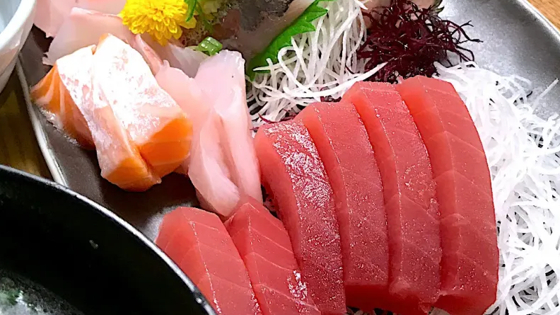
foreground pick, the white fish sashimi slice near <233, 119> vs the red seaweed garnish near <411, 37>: The white fish sashimi slice.
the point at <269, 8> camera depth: 35.0 cm.
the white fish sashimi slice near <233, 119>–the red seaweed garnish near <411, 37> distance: 8.7 cm.
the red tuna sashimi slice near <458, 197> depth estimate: 30.1 cm.
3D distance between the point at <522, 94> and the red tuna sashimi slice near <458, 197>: 7.0 cm.
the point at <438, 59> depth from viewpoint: 37.0 cm.
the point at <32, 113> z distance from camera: 31.4 cm.
